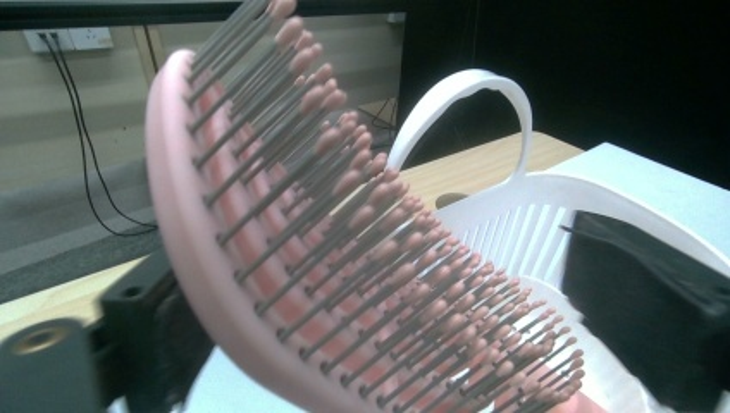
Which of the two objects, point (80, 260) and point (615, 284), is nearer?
point (615, 284)

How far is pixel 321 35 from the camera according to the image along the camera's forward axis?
135.8cm

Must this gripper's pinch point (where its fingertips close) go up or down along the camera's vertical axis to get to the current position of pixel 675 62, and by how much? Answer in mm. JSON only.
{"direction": "up", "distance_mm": 361}

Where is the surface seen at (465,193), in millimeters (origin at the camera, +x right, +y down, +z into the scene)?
(106, -14, 396)

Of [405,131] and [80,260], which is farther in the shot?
[80,260]

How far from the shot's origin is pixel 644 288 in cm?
7.3

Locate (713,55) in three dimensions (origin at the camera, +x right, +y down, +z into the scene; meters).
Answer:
(0.795, -0.345, 0.851)

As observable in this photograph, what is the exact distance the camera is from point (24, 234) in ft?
3.549

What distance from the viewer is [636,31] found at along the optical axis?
0.971 m

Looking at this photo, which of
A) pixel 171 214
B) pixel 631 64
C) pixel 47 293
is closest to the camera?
pixel 171 214

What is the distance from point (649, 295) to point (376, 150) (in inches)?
70.37

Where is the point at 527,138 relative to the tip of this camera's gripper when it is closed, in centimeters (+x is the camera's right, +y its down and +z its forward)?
(6.4, -3.8, 5.6)

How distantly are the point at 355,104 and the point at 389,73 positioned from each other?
8.33 inches

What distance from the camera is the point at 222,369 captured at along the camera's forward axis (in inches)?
7.92

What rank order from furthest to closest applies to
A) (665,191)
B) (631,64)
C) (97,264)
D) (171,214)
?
(97,264) > (631,64) > (665,191) > (171,214)

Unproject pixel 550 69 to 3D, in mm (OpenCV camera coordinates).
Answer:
(596, -444, 1203)

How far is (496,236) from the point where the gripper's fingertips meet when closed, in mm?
101

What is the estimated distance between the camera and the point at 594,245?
8.5cm

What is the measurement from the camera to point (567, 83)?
1.169 m

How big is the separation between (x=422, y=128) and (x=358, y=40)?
1484 mm

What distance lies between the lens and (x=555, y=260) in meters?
0.209

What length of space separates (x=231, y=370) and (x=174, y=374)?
0.157 metres

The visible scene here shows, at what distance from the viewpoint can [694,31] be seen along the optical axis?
0.869 meters

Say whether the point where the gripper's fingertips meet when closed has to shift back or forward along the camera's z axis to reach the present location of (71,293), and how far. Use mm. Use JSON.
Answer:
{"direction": "forward", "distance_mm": 150}

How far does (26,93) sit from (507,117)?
151.6cm

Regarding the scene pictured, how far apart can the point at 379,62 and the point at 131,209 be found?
1.104m

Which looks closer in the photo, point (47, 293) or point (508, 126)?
point (47, 293)
